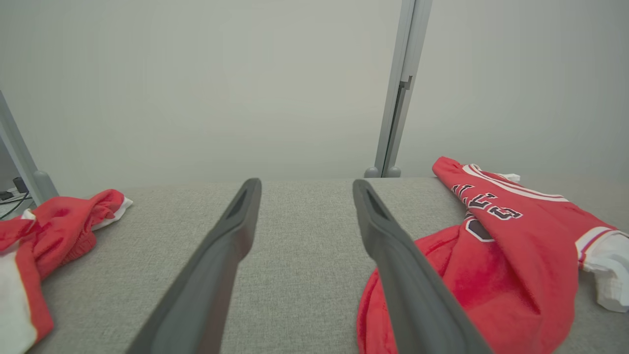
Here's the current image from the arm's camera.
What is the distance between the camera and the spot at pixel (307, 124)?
That's 651 millimeters.

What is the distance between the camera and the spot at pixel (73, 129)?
That's 608 millimeters.

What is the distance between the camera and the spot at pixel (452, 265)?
That's 218 millimeters.

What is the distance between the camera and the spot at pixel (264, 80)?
That's 591 millimeters.

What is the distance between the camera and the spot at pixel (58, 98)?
That's 568 millimeters.

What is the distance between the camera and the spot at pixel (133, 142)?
That's 640 millimeters.

